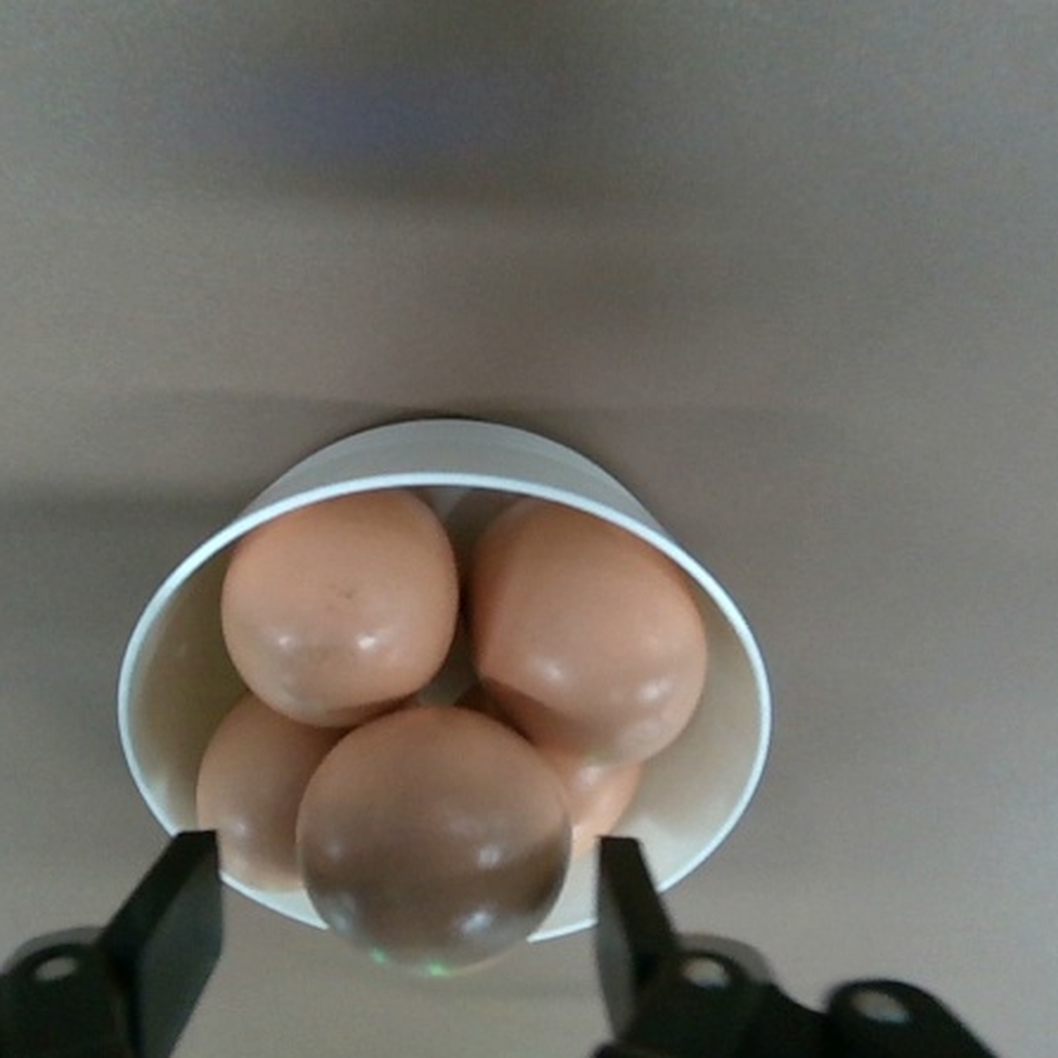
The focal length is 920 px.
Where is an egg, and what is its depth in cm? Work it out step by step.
Location: (339, 597)
Endpoints: (227, 649), (456, 573)
Apparent span = sqrt((456 - 227)^2 + (649 - 573)^2) = 241 px
True span ≈ 4.1 cm
Distance from the camera = focal length * true span / apparent span = 920 * 4.1 / 241 = 15.7 cm
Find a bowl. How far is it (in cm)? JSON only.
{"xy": [472, 467], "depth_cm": 14.7}
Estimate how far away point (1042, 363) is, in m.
0.179
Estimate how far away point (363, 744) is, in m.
0.146
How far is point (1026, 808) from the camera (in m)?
0.250
